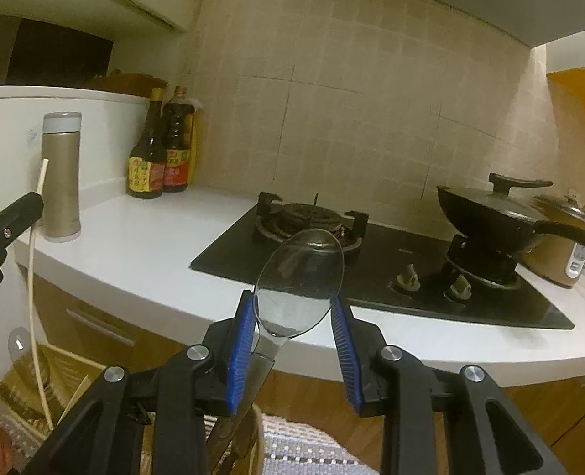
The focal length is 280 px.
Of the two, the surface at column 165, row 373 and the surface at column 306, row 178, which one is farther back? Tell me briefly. My answer is the surface at column 306, row 178.
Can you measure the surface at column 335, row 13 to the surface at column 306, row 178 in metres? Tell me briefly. 0.525 m
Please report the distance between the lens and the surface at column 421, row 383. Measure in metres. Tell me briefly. Maybe 0.062 m.
